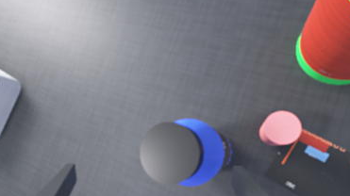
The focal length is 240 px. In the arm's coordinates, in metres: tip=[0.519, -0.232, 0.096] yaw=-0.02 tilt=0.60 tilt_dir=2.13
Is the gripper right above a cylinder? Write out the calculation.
Cylinder: at (280, 128)
Going straight down, the gripper lands at: (162, 170)
Error right in the image ≈ 0.071 m
Error up in the image ≈ 0.029 m
Image right, in the arm's axes = (cos(yaw), sin(yaw)) = (cos(-0.02), sin(-0.02)) = (1.000, -0.020)
Image up, in the arm's axes = (-sin(yaw), cos(yaw)) = (0.020, 1.000)
Move = error right × image right + error up × image up = 0.071 × (1.000, -0.020) + 0.029 × (0.020, 1.000) = (0.072, 0.028) m
Goal = tip + move = (0.519, -0.232) + (0.072, 0.028) = (0.591, -0.204) m
Distance to move = √(0.072² + 0.028²) = 0.077 m
Lined up (within 0.02 m)? 0.077 ≥ 0.02, so no
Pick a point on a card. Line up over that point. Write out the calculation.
Card: at (336, 181)
Going straight down, the gripper lands at: (162, 170)
Error right in the image ≈ 0.119 m
Error up in the image ≈ -0.012 m
Image right, in the arm's axes = (cos(yaw), sin(yaw)) = (cos(-0.02), sin(-0.02)) = (1.000, -0.020)
Image up, in the arm's axes = (-sin(yaw), cos(yaw)) = (0.020, 1.000)
Move = error right × image right + error up × image up = 0.119 × (1.000, -0.020) + (-0.012) × (0.020, 1.000) = (0.119, -0.014) m
Goal = tip + move = (0.519, -0.232) + (0.119, -0.014) = (0.638, -0.246) m
Distance to move = √(0.119² + (-0.014)²) = 0.120 m
Lined up to begin with (within 0.02 m)? 0.120 ≥ 0.02, so no
